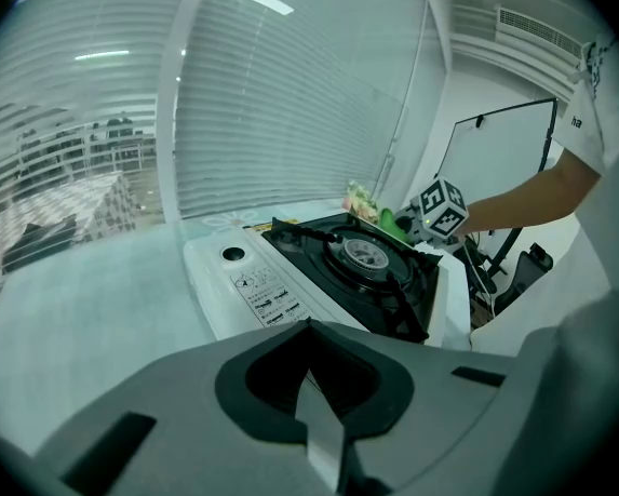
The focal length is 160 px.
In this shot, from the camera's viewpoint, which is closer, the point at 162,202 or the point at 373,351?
the point at 373,351

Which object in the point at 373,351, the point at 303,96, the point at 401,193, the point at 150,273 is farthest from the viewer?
the point at 401,193

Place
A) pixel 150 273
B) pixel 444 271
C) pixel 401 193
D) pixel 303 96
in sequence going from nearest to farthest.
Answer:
pixel 150 273 < pixel 444 271 < pixel 303 96 < pixel 401 193

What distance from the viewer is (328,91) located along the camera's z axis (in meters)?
0.396

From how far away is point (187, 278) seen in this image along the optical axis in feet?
0.684

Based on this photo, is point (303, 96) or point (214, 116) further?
point (303, 96)

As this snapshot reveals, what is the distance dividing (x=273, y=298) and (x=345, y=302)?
6.5 cm

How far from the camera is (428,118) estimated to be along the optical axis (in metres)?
1.118

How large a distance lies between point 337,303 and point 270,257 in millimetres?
82

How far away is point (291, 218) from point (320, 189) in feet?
0.907

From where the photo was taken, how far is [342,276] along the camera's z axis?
177mm

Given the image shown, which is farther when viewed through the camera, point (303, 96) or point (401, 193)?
point (401, 193)

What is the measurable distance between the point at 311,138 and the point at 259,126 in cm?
19.1

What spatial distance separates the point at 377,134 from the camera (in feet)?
2.296

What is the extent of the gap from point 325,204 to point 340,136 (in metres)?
0.278

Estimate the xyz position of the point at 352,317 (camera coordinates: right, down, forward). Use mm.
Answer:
(37, 59, 133)

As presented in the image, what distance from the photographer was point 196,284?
129 mm

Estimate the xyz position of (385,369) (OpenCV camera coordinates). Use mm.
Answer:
(31, 50, 56)

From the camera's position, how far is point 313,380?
9.9 cm

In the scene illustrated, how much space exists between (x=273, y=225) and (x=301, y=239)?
0.040 meters

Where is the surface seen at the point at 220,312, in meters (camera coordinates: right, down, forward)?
(-0.067, 0.050, 0.111)

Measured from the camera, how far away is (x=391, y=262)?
0.735 ft

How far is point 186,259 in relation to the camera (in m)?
0.148
